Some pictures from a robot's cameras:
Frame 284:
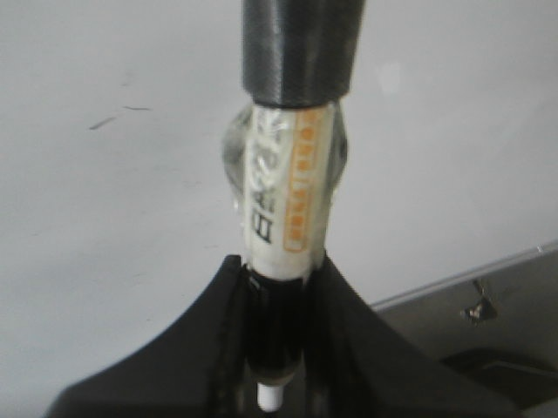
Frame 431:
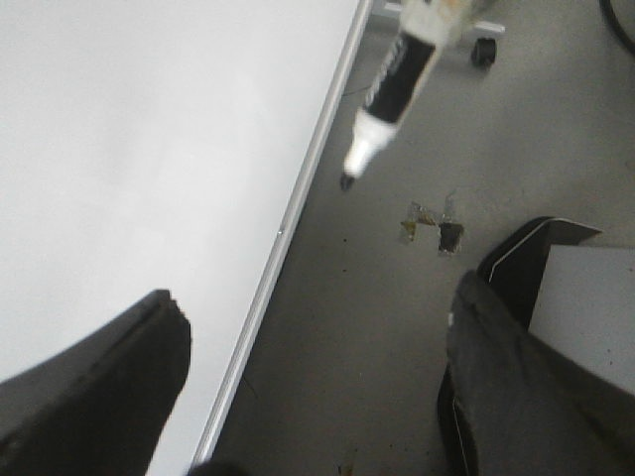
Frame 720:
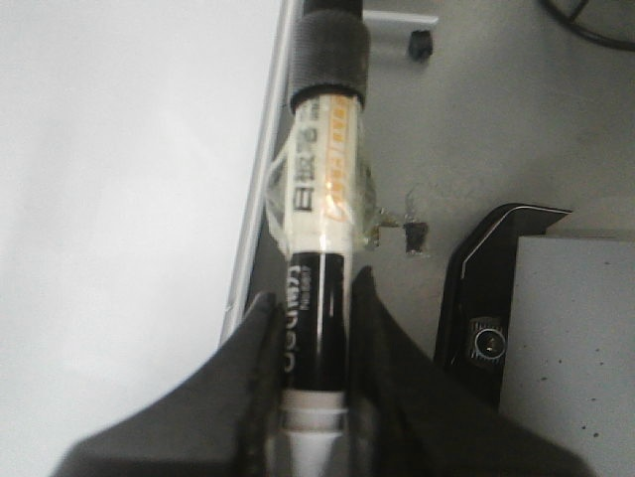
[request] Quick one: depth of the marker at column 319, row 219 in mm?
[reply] 115
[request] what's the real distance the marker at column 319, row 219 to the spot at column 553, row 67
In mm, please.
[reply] 1028
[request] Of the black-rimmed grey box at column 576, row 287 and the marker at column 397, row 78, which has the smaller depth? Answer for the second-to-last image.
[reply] marker
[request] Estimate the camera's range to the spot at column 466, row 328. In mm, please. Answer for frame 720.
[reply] 818
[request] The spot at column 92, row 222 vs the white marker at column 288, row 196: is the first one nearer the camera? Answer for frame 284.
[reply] Nope
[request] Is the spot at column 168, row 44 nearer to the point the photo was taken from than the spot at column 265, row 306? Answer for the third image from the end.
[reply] Nope
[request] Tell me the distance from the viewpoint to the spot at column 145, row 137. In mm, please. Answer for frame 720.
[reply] 299
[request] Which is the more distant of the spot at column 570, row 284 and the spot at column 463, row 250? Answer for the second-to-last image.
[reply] spot at column 463, row 250
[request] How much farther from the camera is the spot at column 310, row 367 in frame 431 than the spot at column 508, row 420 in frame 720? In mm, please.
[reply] 883
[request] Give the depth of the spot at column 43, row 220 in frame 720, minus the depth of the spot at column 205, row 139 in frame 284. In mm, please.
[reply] 65
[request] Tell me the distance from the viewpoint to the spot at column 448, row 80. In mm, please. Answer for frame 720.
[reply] 1000
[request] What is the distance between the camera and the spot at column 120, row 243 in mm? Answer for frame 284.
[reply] 233
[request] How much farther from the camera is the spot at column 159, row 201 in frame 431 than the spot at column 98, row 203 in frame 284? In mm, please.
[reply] 133
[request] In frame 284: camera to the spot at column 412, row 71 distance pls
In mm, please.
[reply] 206
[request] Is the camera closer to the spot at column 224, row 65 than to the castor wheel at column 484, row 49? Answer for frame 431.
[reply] Yep
